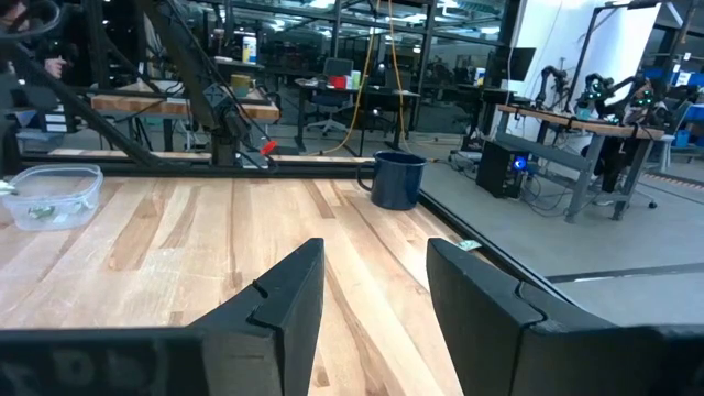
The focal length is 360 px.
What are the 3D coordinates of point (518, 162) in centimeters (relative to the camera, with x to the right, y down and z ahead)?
(154.5, -31.9, 327.6)

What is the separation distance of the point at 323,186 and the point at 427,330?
424 mm

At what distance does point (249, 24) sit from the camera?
3906 millimetres

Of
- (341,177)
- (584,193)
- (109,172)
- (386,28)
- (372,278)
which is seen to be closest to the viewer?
(372,278)

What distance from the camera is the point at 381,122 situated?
4480 millimetres

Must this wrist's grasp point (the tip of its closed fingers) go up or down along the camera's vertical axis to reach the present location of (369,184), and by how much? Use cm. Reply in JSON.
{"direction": "up", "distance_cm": 4.6}

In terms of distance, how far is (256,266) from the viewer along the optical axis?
0.436 metres

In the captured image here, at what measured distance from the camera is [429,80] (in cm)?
462.1

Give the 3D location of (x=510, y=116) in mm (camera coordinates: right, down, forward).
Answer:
(1630, -821, 3620)

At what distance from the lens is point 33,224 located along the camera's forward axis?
45.3 cm

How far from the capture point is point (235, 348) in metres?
0.044

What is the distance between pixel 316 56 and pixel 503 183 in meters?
2.454

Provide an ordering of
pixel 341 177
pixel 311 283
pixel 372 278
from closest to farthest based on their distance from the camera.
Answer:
pixel 311 283
pixel 372 278
pixel 341 177

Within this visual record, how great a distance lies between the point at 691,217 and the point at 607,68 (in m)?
1.618

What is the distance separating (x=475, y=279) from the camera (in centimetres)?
7.9

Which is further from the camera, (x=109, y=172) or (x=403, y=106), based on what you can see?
(x=403, y=106)

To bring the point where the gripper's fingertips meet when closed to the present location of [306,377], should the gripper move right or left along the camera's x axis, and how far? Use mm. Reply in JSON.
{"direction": "left", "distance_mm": 21}

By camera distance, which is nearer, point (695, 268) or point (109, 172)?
point (109, 172)

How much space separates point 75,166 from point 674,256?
3.388 meters

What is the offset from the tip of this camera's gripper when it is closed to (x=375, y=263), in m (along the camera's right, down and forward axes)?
(0.023, 0.069, 0.365)

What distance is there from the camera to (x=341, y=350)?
325 mm

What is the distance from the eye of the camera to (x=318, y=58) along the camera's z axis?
4091mm

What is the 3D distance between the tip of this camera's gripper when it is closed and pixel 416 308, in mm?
309

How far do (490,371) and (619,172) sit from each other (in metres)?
3.795

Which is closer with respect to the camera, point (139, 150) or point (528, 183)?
point (139, 150)

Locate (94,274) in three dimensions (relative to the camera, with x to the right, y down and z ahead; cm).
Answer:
(-27.8, 8.4, 38.5)

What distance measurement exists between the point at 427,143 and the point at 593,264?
3.076 m
